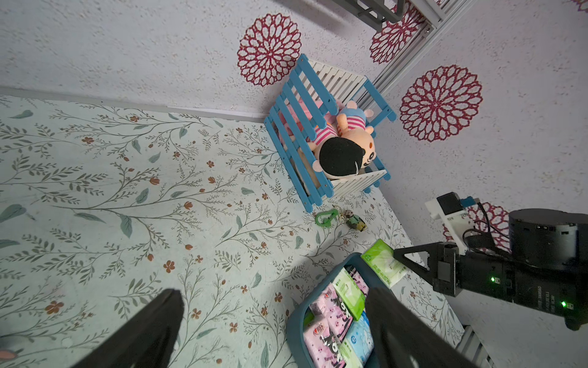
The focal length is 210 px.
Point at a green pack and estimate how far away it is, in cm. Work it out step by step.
Location: (390, 270)
Endpoints: (375, 272), (393, 256)
Size in the image = √((393 - 375)² + (272 - 256)²) = 24 px
Actual size ≈ 4.8 cm
Depth = focal length · actual size / size in the image = 210 · 4.8 / 24 = 42.0 cm
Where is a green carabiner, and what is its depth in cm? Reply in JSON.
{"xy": [325, 224], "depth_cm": 53.6}
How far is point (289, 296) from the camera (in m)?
0.40
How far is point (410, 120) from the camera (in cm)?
69.3
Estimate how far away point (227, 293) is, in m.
0.35
